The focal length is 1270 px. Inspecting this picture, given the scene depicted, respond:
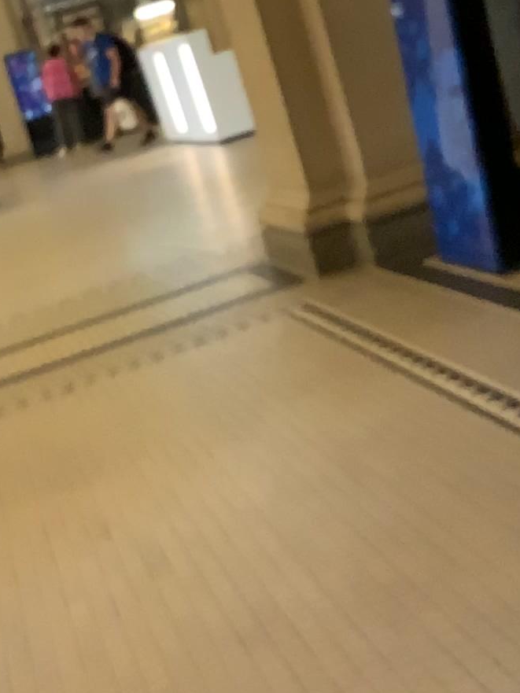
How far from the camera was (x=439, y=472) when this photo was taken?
8.82 feet

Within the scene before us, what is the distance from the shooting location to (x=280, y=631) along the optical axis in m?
2.20

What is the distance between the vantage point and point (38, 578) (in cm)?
274

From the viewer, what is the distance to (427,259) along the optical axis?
4559 millimetres

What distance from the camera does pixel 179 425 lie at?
3.53m

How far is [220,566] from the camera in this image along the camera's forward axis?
2.52m

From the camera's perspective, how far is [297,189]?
4.96 meters

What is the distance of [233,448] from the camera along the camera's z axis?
3.20 m

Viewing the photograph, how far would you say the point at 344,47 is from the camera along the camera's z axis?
15.2ft
